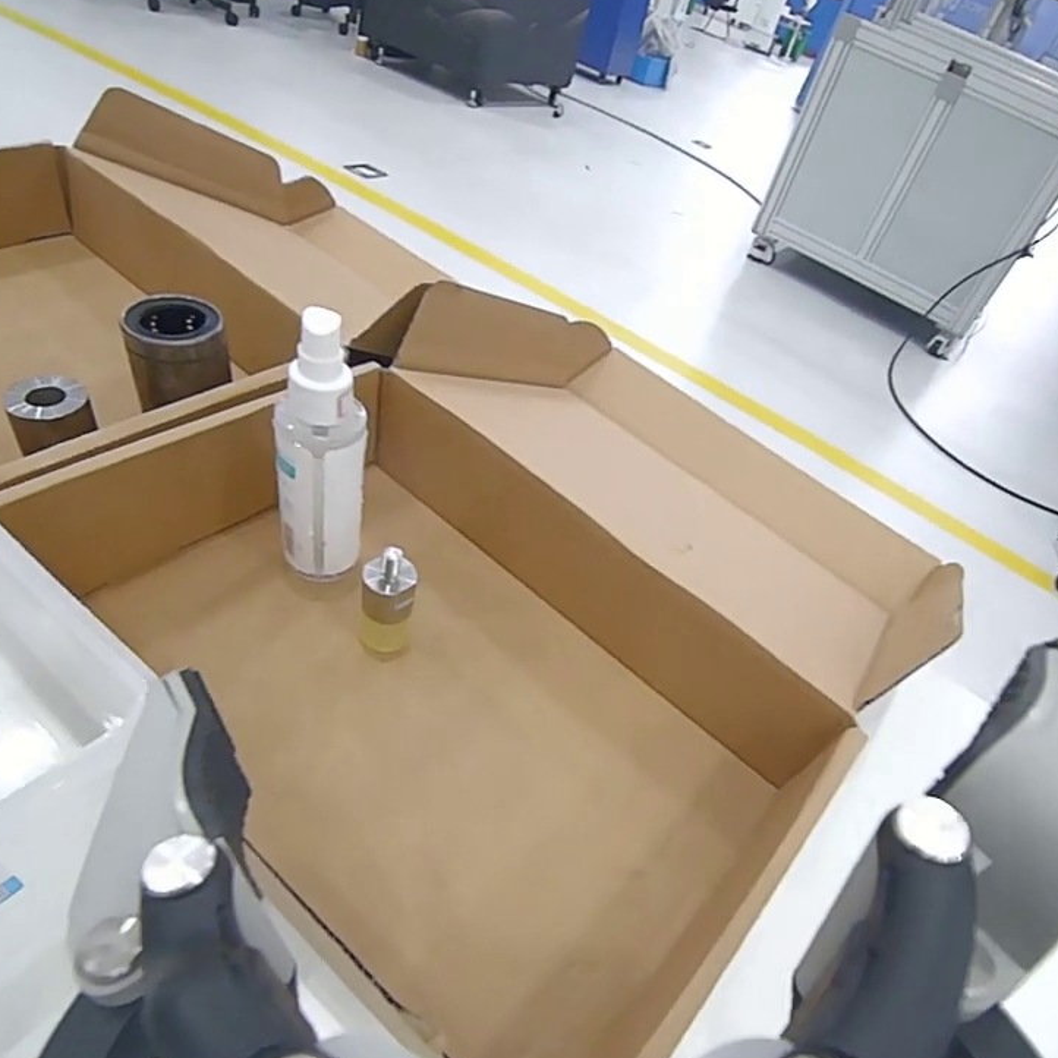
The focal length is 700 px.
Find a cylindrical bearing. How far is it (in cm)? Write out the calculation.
Position in the image: (172, 333)
Endpoints: (129, 358), (225, 334)
Apparent size = sqrt((225 - 129)**2 + (358 - 334)**2) = 99 px
Actual size ~ 5.0 cm
Distance from the camera = focal length * actual size / apparent size = 700 * 5.0 / 99 = 35.4 cm
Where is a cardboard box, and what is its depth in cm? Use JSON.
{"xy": [542, 821], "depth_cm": 32.5}
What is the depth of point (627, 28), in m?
4.034
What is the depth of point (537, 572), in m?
0.405
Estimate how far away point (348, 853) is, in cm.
29.2
